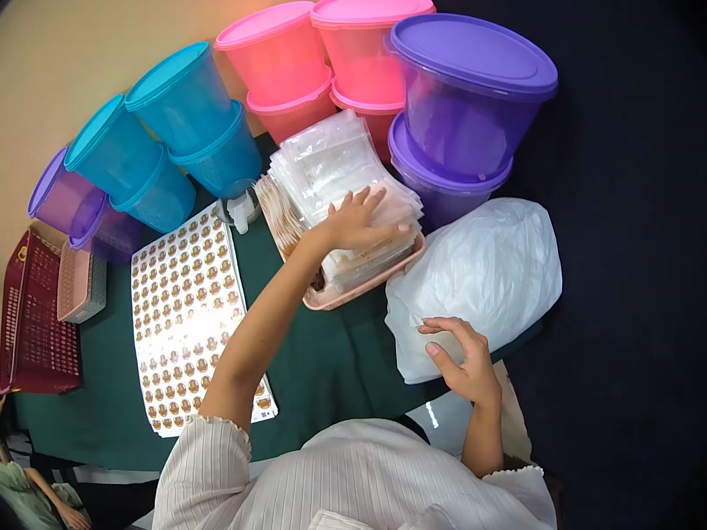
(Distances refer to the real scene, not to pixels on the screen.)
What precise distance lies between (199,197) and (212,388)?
576mm

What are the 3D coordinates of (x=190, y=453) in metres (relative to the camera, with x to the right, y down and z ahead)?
(-0.140, 0.170, 0.164)

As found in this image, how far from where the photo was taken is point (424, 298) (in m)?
0.366

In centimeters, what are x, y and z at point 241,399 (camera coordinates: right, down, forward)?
(-11.4, 14.1, 23.9)

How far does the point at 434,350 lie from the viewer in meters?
0.272

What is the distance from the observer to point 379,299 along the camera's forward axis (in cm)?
48.9

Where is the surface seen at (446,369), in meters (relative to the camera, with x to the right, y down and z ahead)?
(0.100, 0.111, 0.262)

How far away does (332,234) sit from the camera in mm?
320

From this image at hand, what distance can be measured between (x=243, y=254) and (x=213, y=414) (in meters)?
0.400

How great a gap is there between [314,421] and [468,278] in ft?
1.178

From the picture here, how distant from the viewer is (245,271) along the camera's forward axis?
21.39 inches

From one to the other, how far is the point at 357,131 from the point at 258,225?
30.5 cm

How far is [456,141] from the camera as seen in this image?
1.054ft

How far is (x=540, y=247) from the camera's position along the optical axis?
0.352 meters

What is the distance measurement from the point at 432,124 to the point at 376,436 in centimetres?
40.9

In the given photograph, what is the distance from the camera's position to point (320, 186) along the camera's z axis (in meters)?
0.435

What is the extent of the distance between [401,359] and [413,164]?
286 mm

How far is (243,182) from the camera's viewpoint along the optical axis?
0.597m
